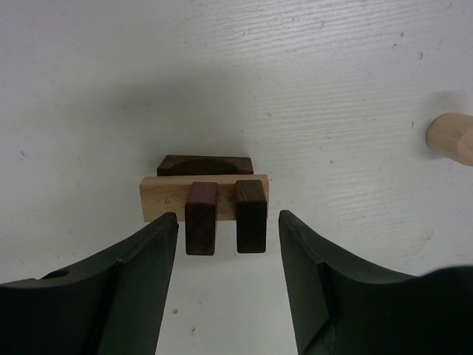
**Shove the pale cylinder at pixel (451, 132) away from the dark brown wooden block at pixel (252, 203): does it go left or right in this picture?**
right

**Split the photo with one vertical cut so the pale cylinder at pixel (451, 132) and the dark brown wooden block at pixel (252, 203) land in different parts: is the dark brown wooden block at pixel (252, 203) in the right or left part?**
left

